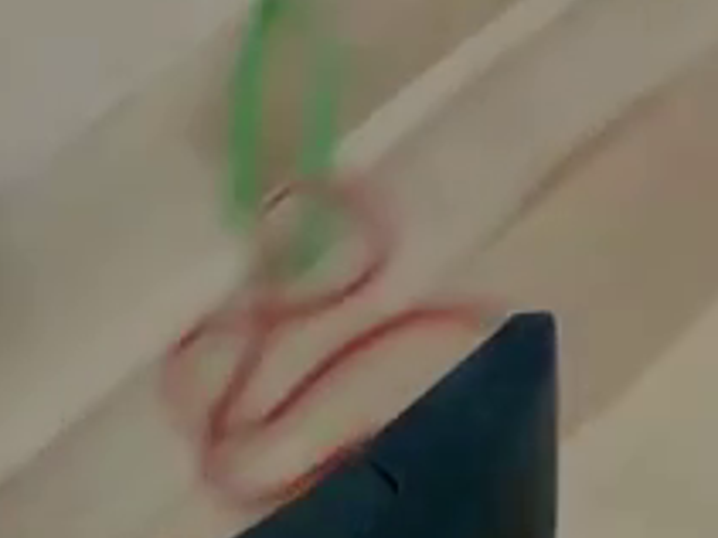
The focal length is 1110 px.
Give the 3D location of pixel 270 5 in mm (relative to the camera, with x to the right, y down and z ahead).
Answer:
(-23, -72, 301)

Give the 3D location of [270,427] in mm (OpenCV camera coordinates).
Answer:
(-19, 35, 260)

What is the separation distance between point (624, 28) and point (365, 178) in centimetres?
8.0

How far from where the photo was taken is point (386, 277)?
0.882 feet

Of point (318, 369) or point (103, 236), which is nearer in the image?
point (318, 369)

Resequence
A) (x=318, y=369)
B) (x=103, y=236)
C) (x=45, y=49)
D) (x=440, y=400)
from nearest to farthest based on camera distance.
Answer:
(x=440, y=400) → (x=318, y=369) → (x=103, y=236) → (x=45, y=49)

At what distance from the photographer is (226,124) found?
29.0cm

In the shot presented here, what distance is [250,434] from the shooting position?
0.260m

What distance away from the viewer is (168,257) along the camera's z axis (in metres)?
0.279

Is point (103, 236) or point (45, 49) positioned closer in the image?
point (103, 236)

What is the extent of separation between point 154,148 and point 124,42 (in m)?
0.034

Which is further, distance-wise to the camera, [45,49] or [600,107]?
[45,49]

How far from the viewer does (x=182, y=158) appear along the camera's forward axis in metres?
0.288

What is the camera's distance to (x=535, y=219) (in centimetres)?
26.8

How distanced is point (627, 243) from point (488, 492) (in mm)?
202

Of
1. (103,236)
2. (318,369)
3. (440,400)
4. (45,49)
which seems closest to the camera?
(440,400)

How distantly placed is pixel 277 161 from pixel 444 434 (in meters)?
0.209

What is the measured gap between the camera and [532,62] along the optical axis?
0.284 meters

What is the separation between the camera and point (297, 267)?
273mm

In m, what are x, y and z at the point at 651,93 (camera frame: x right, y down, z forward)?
(0.076, -0.045, 0.276)

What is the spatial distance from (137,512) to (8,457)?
0.033m

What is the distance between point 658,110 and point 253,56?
10.8 cm

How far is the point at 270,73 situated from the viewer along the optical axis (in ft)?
0.964
